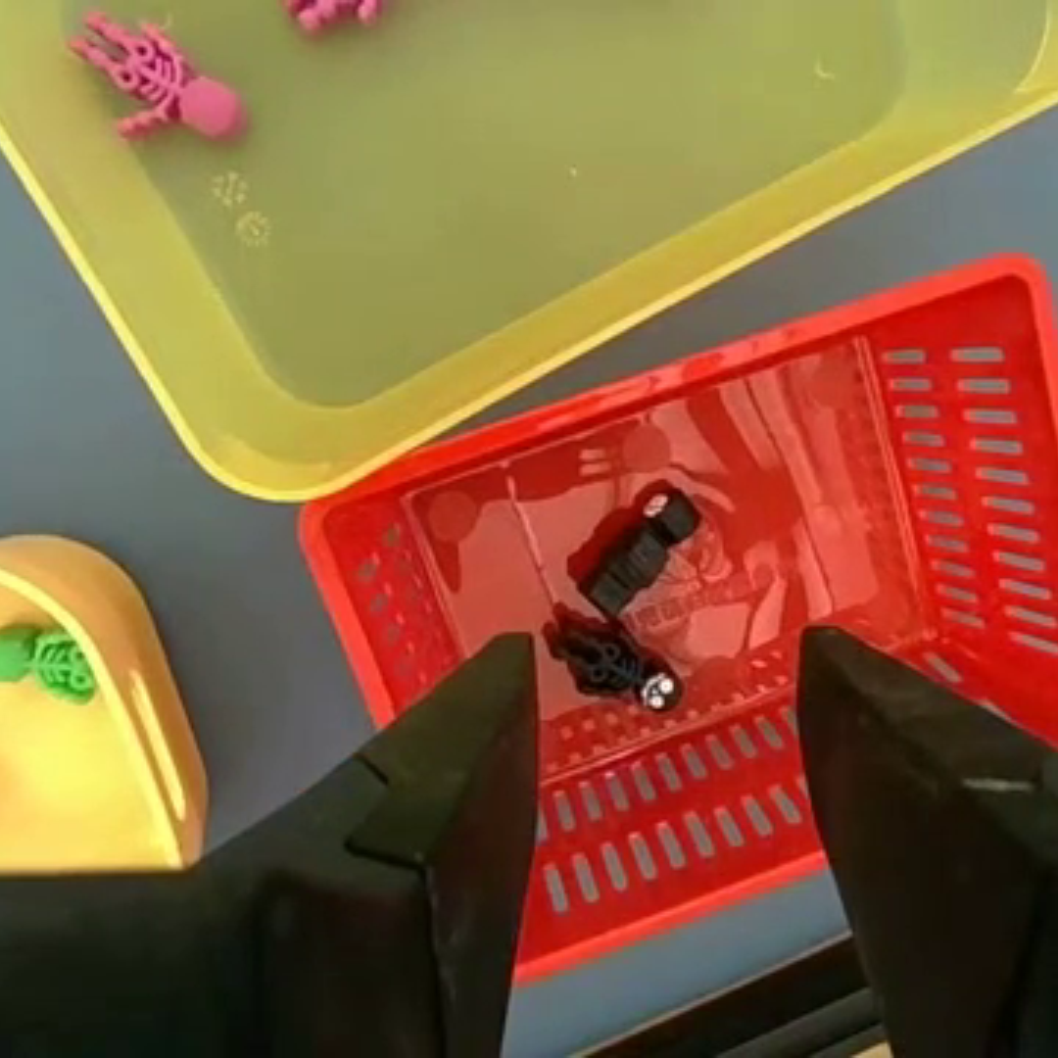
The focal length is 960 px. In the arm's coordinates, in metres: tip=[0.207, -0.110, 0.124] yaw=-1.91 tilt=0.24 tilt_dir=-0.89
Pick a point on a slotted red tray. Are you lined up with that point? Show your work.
Slotted red tray: at (927, 559)
Spot straight below the gripper: (547, 519)
Gap right in the image ≈ 0.101 m
Gap up in the image ≈ -0.012 m
Image right, in the arm's axes = (cos(yaw), sin(yaw)) = (cos(-1.91), sin(-1.91)) = (-0.333, -0.943)
Image up, in the arm's axes = (-sin(yaw), cos(yaw)) = (0.943, -0.333)
Move = gap right * image right + gap up * image up = 0.101 * (-0.333, -0.943) + (-0.012) * (0.943, -0.333) = (-0.045, -0.091) m
Target = tip + move = (0.207, -0.110) + (-0.045, -0.091) = (0.162, -0.201) m
Distance to move = sqrt((-0.045)^2 + (-0.091)^2) = 0.102 m
Lined up (within 0.02 m)? 0.102 >= 0.02, so no
